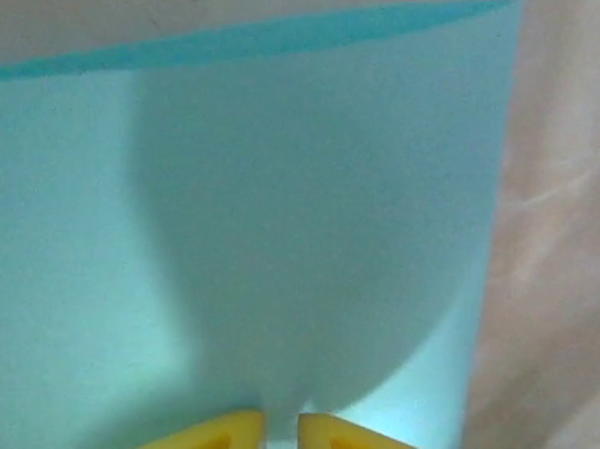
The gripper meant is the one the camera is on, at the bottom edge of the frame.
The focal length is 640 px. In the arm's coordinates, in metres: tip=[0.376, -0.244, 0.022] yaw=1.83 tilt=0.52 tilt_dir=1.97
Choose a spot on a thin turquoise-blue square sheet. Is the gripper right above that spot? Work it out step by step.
Thin turquoise-blue square sheet: pixel (50, 263)
Where the gripper would land: (263, 419)
Error right in the image: about -0.027 m
Error up in the image: about 0.034 m
Image right, in the arm's axes = (cos(yaw), sin(yaw)) = (cos(1.83), sin(1.83)) = (-0.256, 0.967)
Image up, in the arm's axes = (-sin(yaw), cos(yaw)) = (-0.967, -0.256)
Move = error right * image right + error up * image up = -0.027 * (-0.256, 0.967) + 0.034 * (-0.967, -0.256) = (-0.026, -0.035) m
Target = tip + move = (0.376, -0.244) + (-0.026, -0.035) = (0.350, -0.279) m
Distance to move = sqrt((-0.026)^2 + (-0.035)^2) = 0.044 m
Lined up (within 0.02 m)? 0.044 >= 0.02, so no
